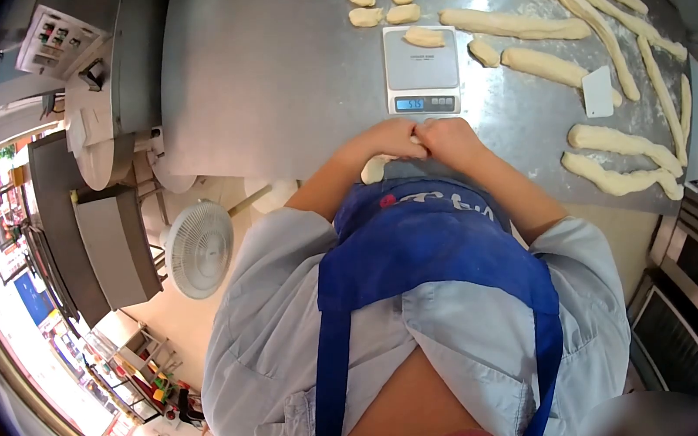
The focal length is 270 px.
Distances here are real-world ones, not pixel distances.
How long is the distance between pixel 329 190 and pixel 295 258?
12.7 centimetres

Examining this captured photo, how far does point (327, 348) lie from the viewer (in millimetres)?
182

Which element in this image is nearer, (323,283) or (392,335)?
(392,335)

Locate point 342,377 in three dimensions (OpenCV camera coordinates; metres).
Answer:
(-0.006, 0.116, 0.171)

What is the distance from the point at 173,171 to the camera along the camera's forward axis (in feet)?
2.349

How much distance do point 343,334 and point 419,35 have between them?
1.613 feet

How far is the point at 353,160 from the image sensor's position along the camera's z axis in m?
0.418

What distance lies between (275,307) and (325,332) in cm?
8.0

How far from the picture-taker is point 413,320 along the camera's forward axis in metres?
0.191

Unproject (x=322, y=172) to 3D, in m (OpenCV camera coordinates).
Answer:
(-0.041, -0.069, 0.407)

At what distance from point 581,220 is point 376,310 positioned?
31.7 centimetres

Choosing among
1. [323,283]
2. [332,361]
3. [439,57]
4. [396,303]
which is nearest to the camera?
[332,361]

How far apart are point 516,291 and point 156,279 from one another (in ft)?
5.813

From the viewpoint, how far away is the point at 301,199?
40.3cm

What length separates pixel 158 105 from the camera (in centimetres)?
62.3

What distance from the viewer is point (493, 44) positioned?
416 millimetres

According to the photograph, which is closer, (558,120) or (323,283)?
(323,283)

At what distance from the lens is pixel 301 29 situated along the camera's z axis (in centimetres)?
50.6

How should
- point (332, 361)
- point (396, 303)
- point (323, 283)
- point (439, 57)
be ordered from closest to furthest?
point (332, 361), point (396, 303), point (323, 283), point (439, 57)

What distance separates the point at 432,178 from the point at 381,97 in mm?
208

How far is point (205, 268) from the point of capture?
79.4 cm

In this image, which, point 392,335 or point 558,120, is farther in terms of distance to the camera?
point 558,120

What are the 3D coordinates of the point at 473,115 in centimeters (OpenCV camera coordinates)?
(26.0, -21.3, 49.0)
